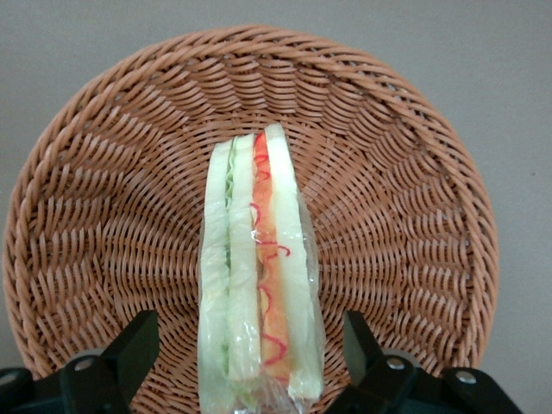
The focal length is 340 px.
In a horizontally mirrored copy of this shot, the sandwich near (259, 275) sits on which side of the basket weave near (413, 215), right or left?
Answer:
Right
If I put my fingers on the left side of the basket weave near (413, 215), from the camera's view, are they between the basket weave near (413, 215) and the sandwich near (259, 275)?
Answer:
Yes
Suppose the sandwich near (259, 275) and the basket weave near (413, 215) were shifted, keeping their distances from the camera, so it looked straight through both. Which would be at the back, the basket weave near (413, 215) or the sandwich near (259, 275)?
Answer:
The basket weave
